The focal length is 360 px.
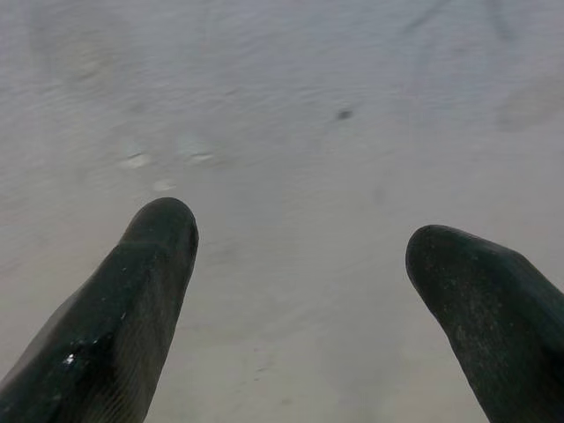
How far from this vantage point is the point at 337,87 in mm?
236

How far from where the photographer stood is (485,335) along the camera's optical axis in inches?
2.81

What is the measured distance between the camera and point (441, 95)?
0.258 m

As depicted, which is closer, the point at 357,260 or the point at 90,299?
the point at 90,299

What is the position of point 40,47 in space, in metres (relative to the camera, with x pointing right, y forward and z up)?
(-0.126, 0.185, 0.085)

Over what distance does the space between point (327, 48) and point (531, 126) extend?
19.8 centimetres

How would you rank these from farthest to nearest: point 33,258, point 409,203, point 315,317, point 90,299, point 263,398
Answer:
point 263,398
point 315,317
point 409,203
point 33,258
point 90,299

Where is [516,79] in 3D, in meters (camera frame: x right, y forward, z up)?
(0.175, 0.267, 0.098)

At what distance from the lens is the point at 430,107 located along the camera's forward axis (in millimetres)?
261

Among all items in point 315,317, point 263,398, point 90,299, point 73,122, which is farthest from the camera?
point 263,398

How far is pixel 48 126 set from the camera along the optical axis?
20.5 centimetres

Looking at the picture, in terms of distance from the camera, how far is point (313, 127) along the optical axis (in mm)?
248

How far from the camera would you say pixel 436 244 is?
0.092m

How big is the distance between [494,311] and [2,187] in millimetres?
262

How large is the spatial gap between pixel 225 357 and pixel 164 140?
9.29 inches

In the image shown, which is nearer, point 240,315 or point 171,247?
point 171,247

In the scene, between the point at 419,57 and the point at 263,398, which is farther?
the point at 263,398

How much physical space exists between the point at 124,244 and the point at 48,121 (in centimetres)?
17.5

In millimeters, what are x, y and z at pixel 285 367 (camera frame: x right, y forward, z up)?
(2, 398, -174)

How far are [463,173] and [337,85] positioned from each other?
0.146 meters

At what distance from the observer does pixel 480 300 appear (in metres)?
0.072

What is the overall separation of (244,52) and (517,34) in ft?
0.628

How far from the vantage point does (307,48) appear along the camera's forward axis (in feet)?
0.713
